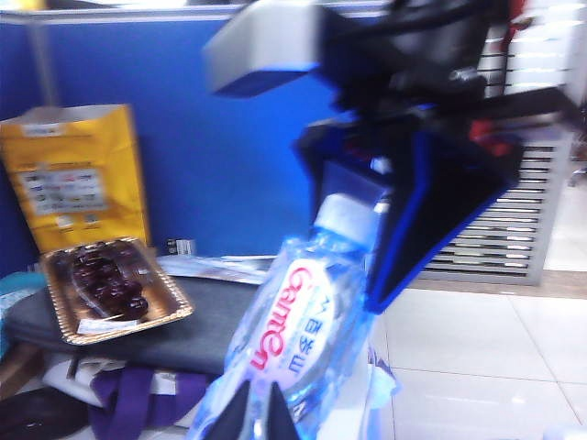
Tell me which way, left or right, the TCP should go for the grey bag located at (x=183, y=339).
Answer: Left.
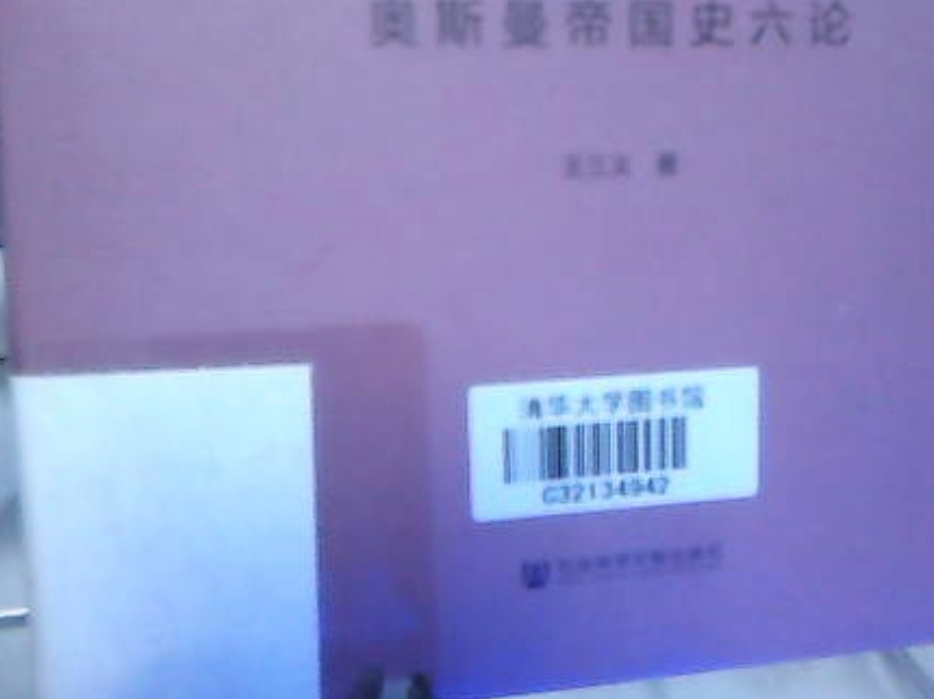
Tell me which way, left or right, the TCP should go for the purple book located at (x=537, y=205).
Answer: Right.
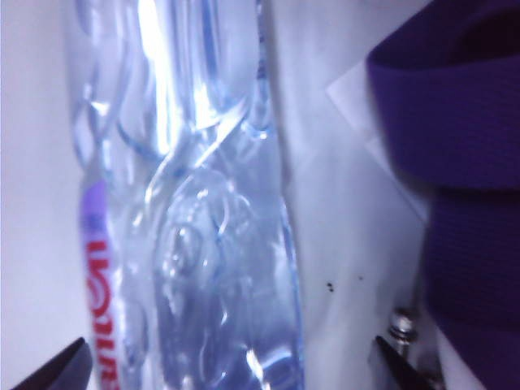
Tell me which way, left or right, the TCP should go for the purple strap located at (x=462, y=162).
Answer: Right.
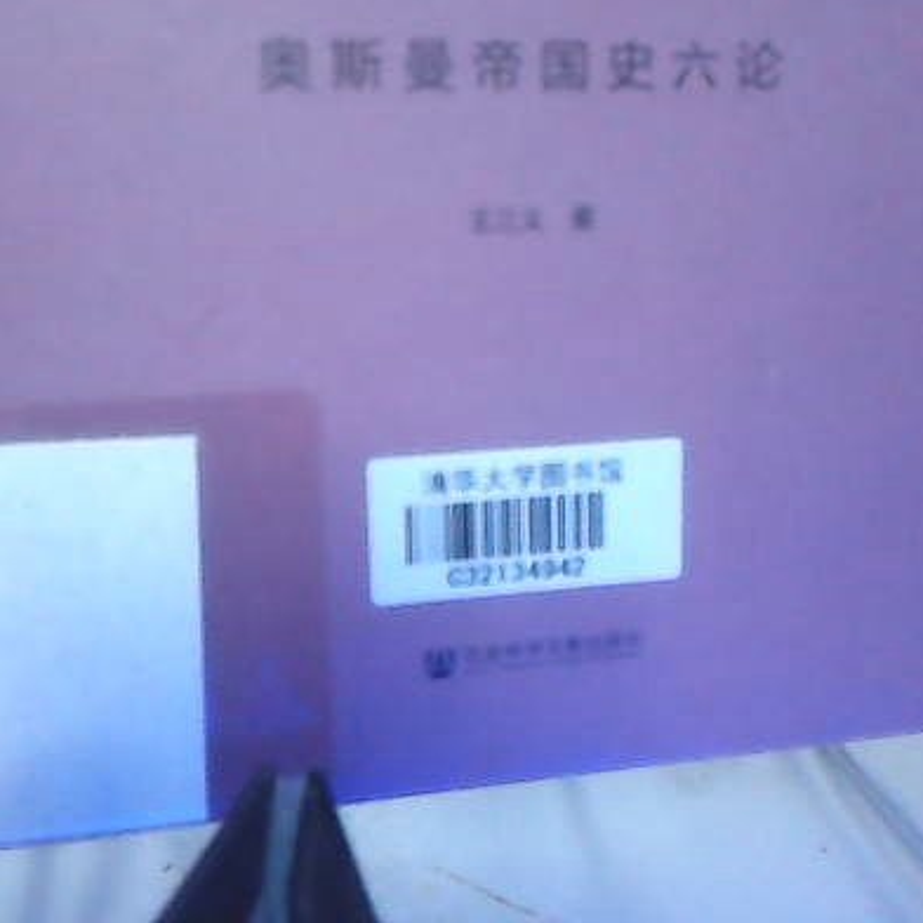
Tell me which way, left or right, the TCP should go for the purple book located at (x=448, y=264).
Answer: Right.
